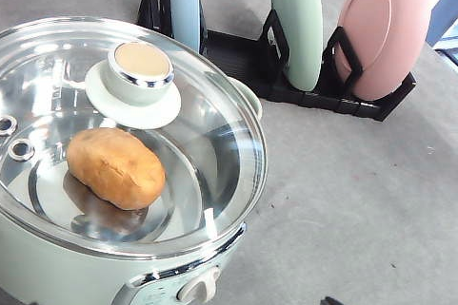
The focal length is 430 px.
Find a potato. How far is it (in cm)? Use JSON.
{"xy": [107, 158], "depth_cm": 36.5}
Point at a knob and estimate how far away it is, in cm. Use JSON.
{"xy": [200, 289], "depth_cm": 32.7}
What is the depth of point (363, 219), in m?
0.57
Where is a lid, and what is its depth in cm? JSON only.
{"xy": [18, 101], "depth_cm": 37.0}
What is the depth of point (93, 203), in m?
0.41
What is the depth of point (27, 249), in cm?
28.2
